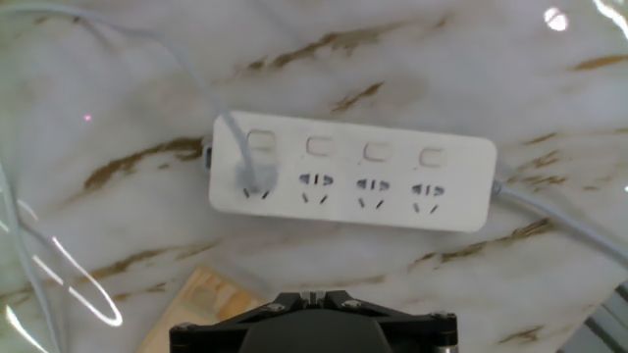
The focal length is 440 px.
Okay, and how long is the socket at <354, 184> in millimeters? No need to be exact. 208 mm
the depth at the white plug at <247, 182> in millimeters? No need to be exact. 319 mm
Can you estimate how wide the socket at <354, 184> actually is in millimeters? No need to be exact. 72 mm
